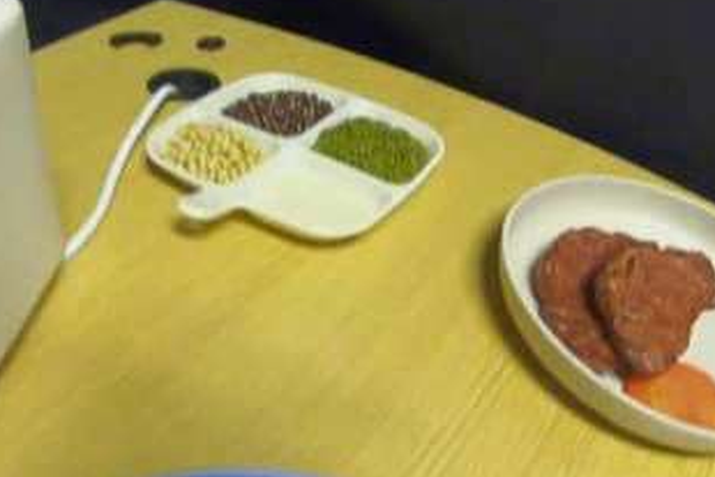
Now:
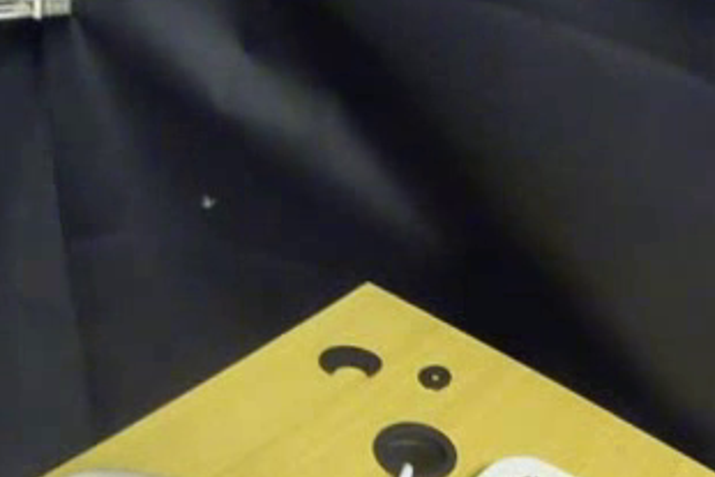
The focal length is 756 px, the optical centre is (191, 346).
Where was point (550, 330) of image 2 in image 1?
[319, 15]
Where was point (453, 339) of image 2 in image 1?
[234, 24]
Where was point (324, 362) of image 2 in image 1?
[112, 43]
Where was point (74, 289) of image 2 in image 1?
out of view
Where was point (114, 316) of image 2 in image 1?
out of view
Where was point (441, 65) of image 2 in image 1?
out of view
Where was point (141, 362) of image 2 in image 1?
out of view
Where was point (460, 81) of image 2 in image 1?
out of view
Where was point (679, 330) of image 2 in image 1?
out of view
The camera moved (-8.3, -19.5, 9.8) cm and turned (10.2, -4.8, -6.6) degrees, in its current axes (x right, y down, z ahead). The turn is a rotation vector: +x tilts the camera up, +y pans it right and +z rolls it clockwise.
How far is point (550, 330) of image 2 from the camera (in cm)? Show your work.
Match in image 1: (319, 15)
Lens distortion: too large to triangulate
Estimated depth ≈ 55.1 cm
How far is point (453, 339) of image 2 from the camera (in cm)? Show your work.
Match in image 1: (234, 24)
Lens distortion: too large to triangulate
Estimated depth ≈ 56.0 cm
